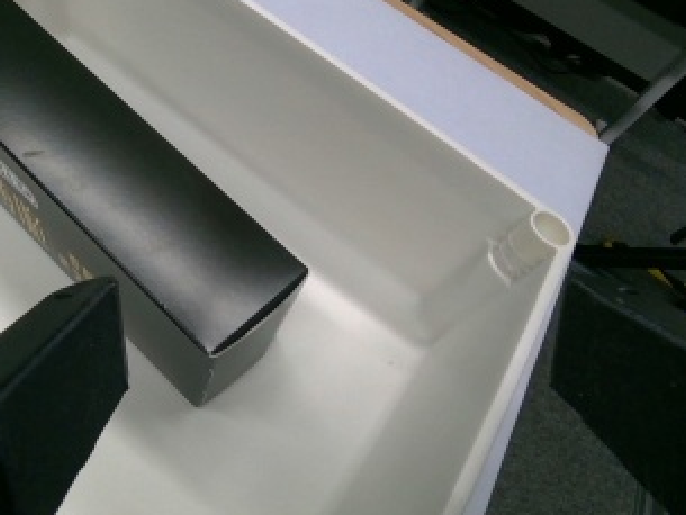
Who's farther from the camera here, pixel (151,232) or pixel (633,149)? Probably pixel (633,149).
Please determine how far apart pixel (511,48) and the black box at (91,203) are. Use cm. I get 229 cm.
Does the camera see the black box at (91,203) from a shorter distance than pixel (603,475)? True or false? true
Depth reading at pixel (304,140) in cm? Somewhere near 23 cm.
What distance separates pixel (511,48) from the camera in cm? Depth: 212 cm.
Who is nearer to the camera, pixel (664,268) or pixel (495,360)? I'd say pixel (495,360).
